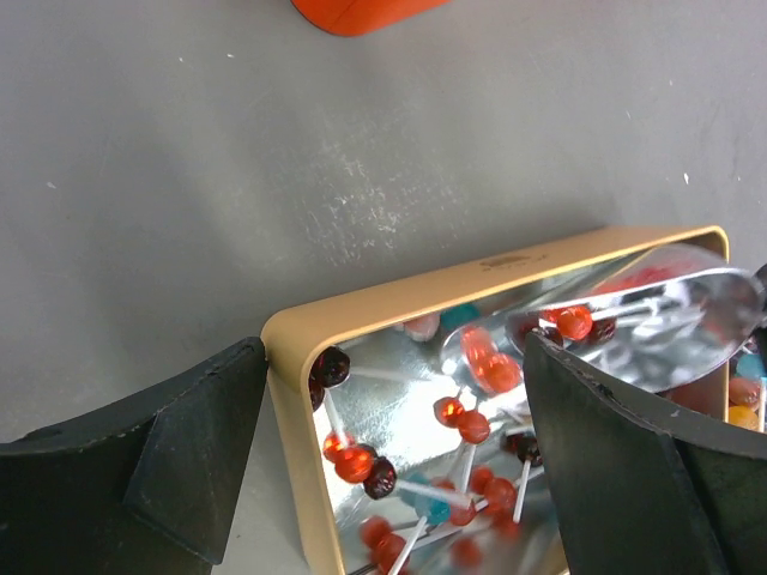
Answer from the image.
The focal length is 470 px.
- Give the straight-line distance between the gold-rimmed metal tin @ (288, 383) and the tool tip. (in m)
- Approximately 0.034 meters
